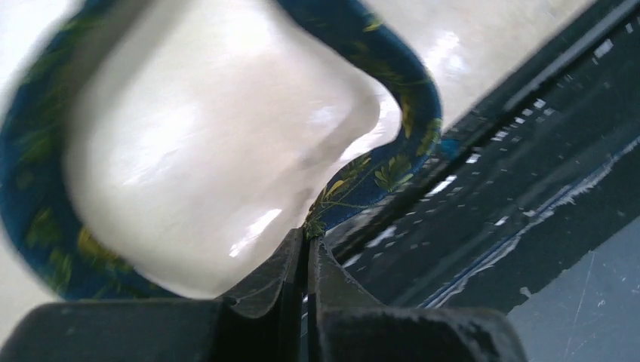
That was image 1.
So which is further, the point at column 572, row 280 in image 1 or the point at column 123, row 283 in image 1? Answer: The point at column 572, row 280 in image 1
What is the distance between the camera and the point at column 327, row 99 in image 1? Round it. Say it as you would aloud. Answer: Seventeen centimetres
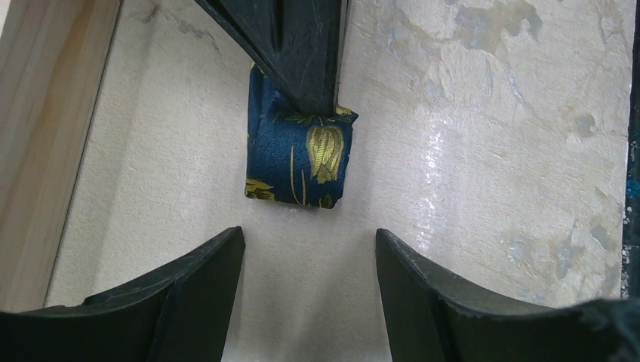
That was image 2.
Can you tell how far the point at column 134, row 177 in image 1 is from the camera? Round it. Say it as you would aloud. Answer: Seventeen centimetres
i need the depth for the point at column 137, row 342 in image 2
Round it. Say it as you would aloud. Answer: Six centimetres
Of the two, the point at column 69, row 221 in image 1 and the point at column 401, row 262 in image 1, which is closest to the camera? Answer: The point at column 69, row 221 in image 1
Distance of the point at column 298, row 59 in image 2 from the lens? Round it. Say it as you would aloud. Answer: Thirteen centimetres
